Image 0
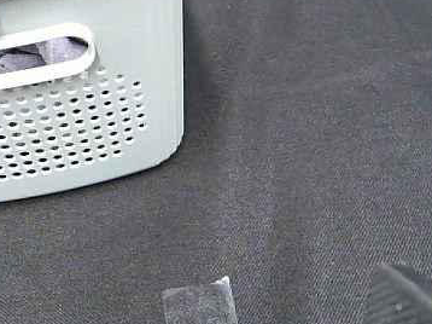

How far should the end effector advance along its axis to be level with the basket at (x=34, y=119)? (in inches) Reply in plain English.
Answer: The basket at (x=34, y=119): 10.4 in.
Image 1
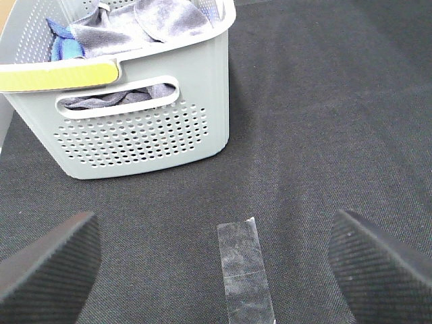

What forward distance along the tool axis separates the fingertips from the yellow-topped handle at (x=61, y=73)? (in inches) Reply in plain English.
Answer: 8.1 in.
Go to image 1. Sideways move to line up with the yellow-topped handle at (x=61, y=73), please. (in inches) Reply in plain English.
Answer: Probably 5.3 in left.
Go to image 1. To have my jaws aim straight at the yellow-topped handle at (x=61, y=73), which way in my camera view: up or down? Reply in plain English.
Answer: Go up to aim at the yellow-topped handle at (x=61, y=73).
